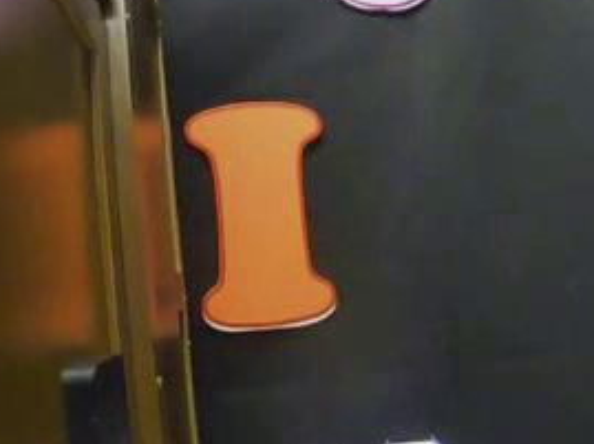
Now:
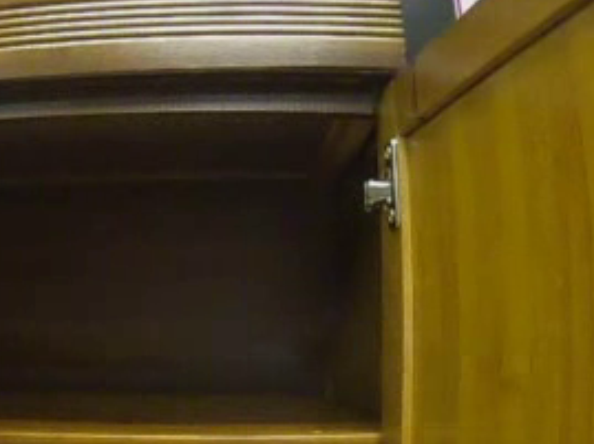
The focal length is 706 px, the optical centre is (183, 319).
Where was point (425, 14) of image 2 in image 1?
out of view
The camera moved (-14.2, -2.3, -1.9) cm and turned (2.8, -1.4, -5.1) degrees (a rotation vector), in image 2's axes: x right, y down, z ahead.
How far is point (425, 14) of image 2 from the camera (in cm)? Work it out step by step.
Same point in image 1: out of view, so can't triangulate
Depth ≈ 87.9 cm
